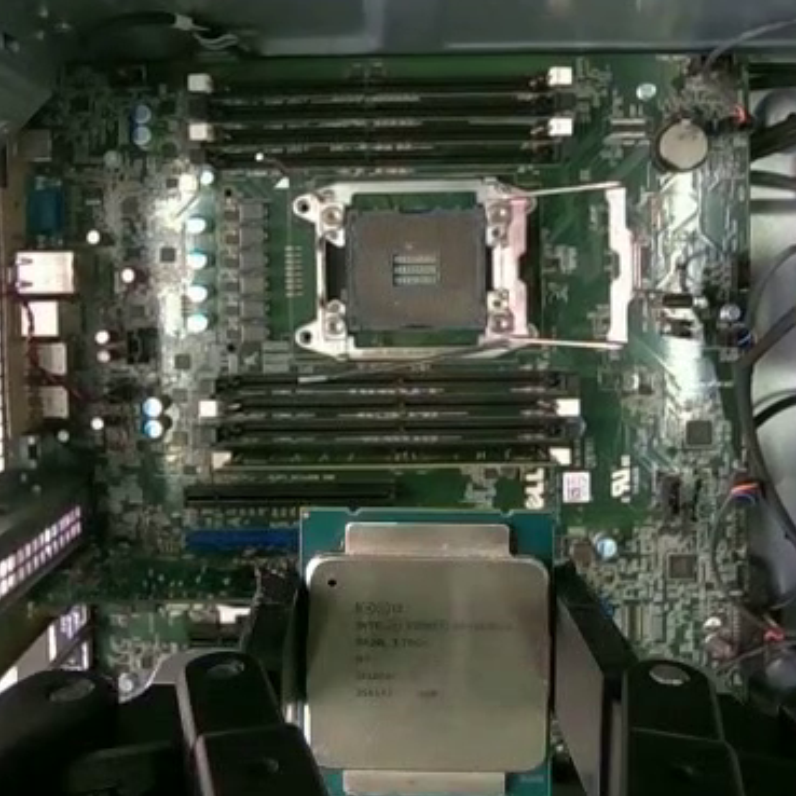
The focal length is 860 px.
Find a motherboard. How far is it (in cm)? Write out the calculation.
Location: (324, 281)
Edge pixels: (28, 382), (733, 359)
Size in pixels = sqrt((733 - 28)**2 + (382 - 359)**2) = 705 px
True size ~ 29.4 cm
Distance from the camera = focal length * true size / size in pixels = 860 * 29.4 / 705 = 35.9 cm
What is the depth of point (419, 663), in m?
0.144
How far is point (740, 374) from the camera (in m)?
0.350
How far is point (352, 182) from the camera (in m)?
0.361
